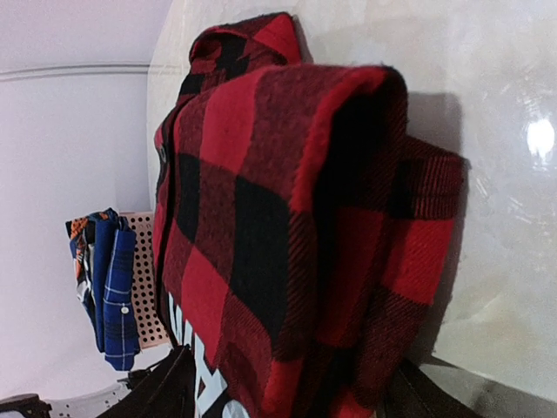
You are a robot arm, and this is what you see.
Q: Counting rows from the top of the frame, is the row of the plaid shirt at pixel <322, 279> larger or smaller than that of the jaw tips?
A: Smaller
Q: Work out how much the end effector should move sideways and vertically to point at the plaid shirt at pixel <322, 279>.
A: Right: 0.8cm, up: 4.5cm
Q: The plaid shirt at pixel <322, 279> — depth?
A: 6.5cm
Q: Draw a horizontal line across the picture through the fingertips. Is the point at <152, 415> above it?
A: No
